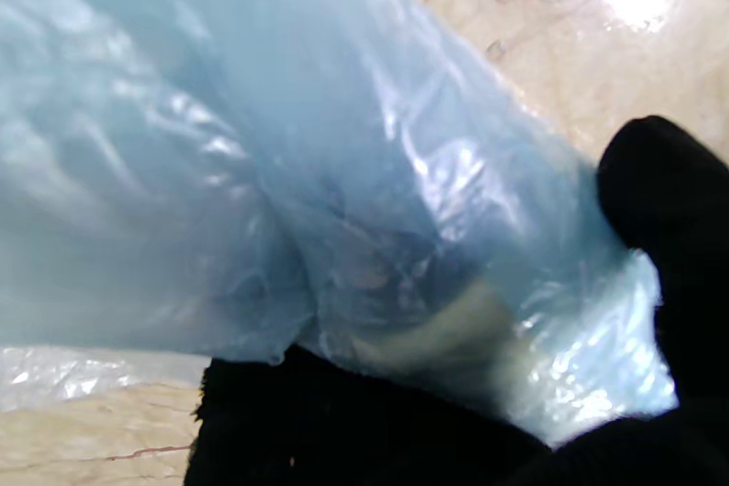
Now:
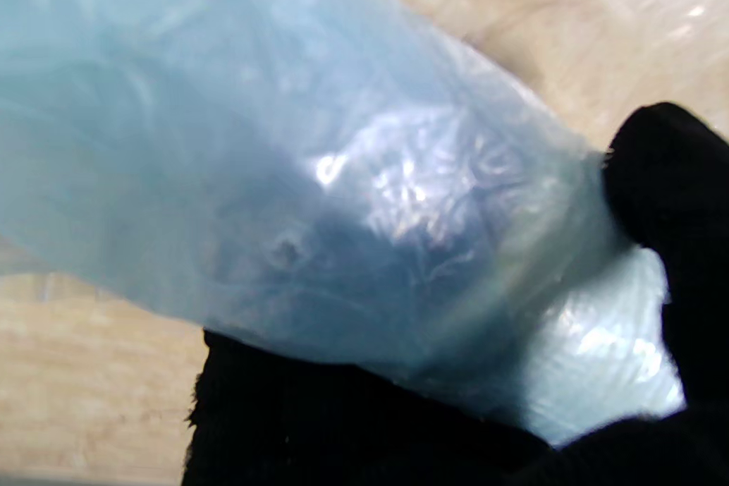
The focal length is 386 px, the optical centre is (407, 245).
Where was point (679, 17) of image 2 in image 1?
[678, 29]
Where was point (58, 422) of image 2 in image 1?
[41, 465]
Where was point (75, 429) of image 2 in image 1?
[58, 473]
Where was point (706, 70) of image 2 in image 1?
[702, 78]
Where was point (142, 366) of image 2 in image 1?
[141, 395]
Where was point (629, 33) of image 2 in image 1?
[635, 43]
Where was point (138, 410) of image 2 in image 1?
[131, 447]
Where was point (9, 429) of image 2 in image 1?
out of view
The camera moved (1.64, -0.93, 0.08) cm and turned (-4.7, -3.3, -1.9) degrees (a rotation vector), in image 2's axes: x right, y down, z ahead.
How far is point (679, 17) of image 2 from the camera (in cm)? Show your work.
Same point in image 1: (678, 29)
Lens distortion: small
Corrected for the turn = (678, 29) rotated by (4.7, 3.3, 1.9) degrees = (737, -15)
Parallax in x = 737 − 679 = 58 px
Pixels from centre = 737 − 407 = 330 px
Depth = (focal length × move right − pixels from centre × move ahead) ÷ parallax = (386 × 1.64 − 330 × 0.08) ÷ 58 = (633.04 − 26.4) ÷ 58 = 606.64 ÷ 58 = 10.5 cm
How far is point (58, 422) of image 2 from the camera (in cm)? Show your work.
Same point in image 1: (41, 465)
Lens distortion: too large to triangulate
Depth ≈ 22.6 cm
